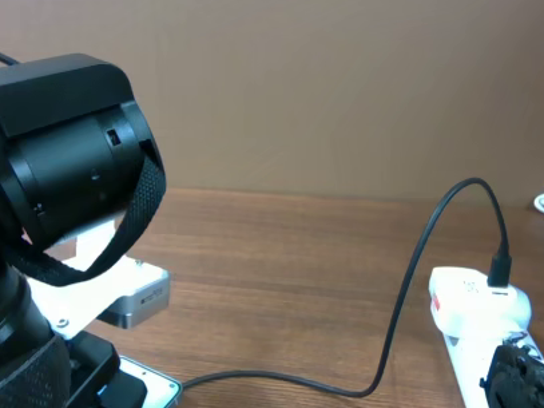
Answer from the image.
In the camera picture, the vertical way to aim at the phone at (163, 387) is down.
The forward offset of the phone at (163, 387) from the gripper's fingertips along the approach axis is 149 millimeters.
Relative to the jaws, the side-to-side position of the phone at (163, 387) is 82 millimeters to the left.
